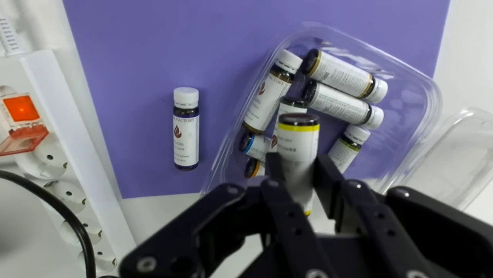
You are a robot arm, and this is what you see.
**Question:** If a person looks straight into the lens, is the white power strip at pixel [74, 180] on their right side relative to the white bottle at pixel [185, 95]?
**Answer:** yes

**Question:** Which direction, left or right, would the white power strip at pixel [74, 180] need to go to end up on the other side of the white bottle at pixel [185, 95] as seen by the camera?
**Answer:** right

